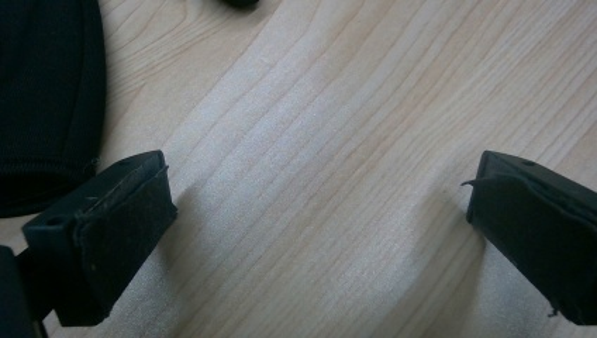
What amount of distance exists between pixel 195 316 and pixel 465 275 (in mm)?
78

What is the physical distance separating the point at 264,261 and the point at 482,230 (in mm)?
64

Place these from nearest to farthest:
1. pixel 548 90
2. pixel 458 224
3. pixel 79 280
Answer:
pixel 79 280 < pixel 458 224 < pixel 548 90

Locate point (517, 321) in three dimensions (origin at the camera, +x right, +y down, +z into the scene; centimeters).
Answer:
(6.1, 4.3, 8.4)

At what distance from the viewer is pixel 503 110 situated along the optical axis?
111mm

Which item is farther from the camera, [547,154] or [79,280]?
[547,154]

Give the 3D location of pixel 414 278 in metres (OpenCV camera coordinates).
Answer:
(0.034, 0.032, 0.088)

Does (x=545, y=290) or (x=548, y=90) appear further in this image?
(x=548, y=90)

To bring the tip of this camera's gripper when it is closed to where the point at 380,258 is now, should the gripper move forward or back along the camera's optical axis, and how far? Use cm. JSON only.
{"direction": "back", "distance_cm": 2.2}

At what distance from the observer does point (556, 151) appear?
0.342 feet

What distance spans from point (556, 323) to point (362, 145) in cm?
7.4

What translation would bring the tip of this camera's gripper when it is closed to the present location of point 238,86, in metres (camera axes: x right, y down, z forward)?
(-0.032, -0.037, 0.001)

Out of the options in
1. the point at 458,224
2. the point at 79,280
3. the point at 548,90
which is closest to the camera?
the point at 79,280

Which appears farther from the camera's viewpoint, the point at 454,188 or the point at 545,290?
the point at 454,188

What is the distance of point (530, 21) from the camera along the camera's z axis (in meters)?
0.130

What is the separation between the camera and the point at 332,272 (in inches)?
3.48

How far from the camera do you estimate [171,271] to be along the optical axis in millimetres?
88

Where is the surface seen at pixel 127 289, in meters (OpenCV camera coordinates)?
(-0.048, 0.035, 0.086)

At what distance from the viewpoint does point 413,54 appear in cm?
12.1

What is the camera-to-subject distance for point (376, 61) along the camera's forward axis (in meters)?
0.119

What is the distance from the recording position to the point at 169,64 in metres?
0.117

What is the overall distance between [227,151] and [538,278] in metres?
0.090

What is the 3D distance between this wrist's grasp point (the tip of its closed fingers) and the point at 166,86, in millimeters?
70

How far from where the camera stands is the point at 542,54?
4.82 inches

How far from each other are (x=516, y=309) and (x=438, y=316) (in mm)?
22

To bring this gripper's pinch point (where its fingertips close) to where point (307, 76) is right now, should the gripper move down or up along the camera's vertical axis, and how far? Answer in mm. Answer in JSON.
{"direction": "up", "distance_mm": 41}

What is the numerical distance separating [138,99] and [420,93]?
0.104 meters
